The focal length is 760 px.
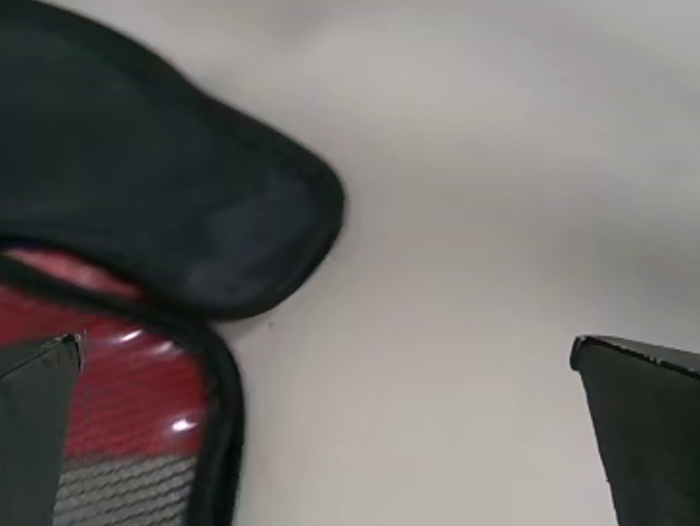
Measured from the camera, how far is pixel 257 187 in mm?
297

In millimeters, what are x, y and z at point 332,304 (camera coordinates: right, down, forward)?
(-7, 15, 271)

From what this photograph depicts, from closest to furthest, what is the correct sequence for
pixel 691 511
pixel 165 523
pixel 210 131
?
pixel 691 511 → pixel 165 523 → pixel 210 131

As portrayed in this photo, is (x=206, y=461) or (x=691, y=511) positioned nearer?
(x=691, y=511)

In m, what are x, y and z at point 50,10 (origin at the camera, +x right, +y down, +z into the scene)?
(-0.153, -0.129, 0.376)

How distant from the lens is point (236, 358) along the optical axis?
239mm

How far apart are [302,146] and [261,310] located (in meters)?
0.091

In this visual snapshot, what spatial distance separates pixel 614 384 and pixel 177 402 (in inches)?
6.11

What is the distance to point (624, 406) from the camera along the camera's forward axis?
0.315ft

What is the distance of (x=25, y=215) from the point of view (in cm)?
26.6

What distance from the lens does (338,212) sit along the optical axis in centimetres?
29.7

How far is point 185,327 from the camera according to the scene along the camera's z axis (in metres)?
0.243

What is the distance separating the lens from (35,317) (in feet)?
0.763

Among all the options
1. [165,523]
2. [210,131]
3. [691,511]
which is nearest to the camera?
[691,511]

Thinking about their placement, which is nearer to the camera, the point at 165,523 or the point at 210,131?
the point at 165,523

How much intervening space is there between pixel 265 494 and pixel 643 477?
14.5cm

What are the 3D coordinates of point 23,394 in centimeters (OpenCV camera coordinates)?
(-3.5, 1.4, 7.8)

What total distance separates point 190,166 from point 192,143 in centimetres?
1.5

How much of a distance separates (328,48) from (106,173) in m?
0.149

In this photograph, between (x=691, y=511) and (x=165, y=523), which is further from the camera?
(x=165, y=523)

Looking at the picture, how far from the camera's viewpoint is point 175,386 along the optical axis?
0.751ft

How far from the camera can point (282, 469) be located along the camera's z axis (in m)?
0.222

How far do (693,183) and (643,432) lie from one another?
293 mm
